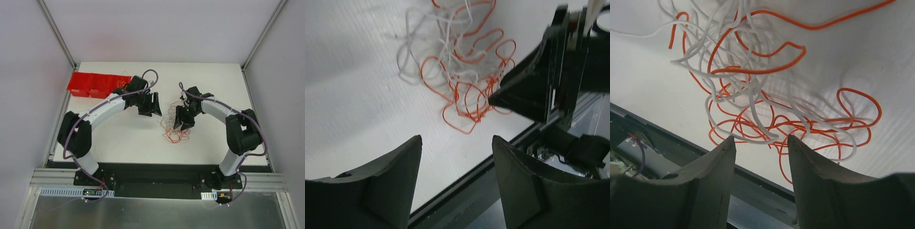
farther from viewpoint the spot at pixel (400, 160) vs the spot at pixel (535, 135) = the spot at pixel (535, 135)
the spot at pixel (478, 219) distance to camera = 477 mm
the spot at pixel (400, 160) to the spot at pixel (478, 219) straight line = 458 mm
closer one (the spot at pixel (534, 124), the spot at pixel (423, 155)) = the spot at pixel (423, 155)
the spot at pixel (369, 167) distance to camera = 84 mm
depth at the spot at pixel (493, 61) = 300 mm
